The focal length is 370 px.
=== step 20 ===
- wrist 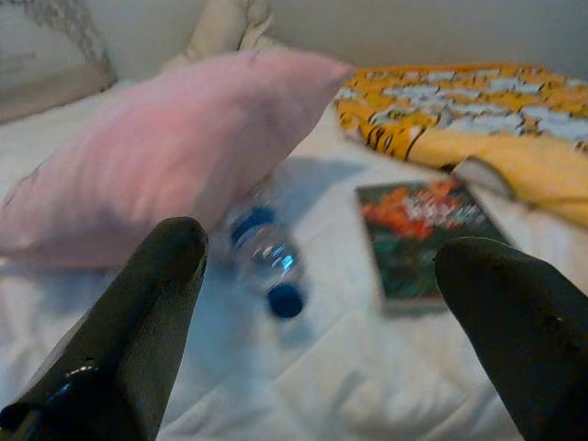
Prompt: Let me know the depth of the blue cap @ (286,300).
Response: 279 mm.

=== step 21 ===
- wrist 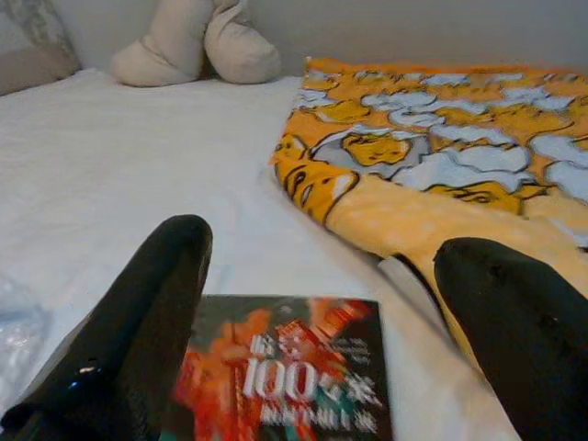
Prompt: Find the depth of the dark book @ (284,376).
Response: 225 mm.

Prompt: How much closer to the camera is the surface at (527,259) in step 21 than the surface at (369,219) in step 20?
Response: 331 mm.

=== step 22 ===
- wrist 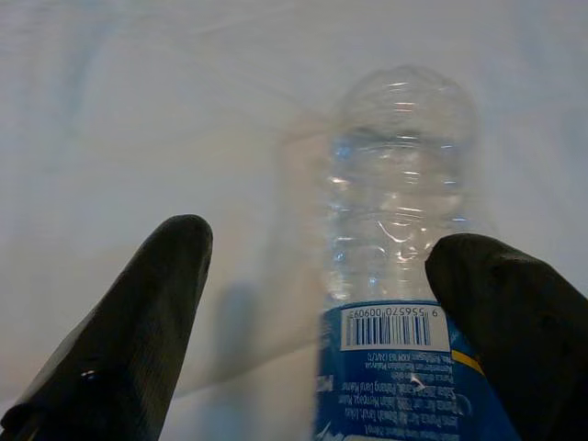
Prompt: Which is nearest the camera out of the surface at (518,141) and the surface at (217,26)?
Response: The surface at (518,141).

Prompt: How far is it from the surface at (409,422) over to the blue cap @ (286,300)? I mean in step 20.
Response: 127 mm.

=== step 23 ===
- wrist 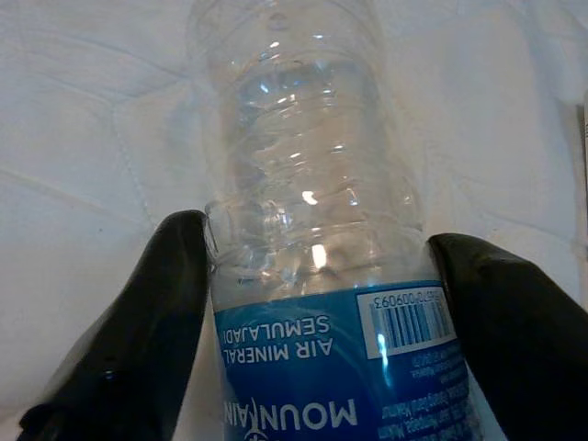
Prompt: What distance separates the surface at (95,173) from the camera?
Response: 126 mm.

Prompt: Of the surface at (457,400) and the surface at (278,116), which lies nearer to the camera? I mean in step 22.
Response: The surface at (457,400).

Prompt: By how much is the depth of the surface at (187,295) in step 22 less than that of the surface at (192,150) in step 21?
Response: 515 mm.

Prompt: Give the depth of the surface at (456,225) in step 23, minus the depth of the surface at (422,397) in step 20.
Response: -162 mm.

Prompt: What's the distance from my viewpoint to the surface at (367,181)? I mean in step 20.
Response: 513 mm.

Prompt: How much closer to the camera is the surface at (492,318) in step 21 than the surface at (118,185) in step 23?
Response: 44 mm.

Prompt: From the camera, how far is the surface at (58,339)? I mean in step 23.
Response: 101 mm.

